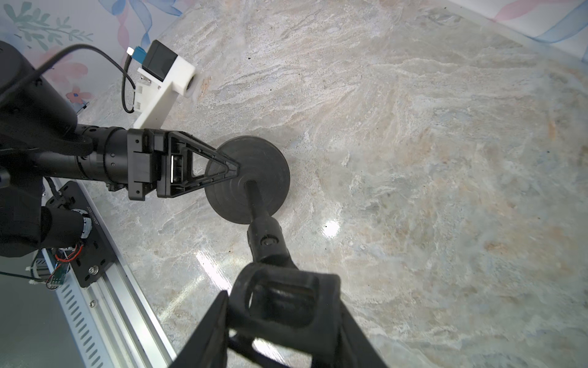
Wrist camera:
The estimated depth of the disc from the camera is 0.258 m.
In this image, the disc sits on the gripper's left.
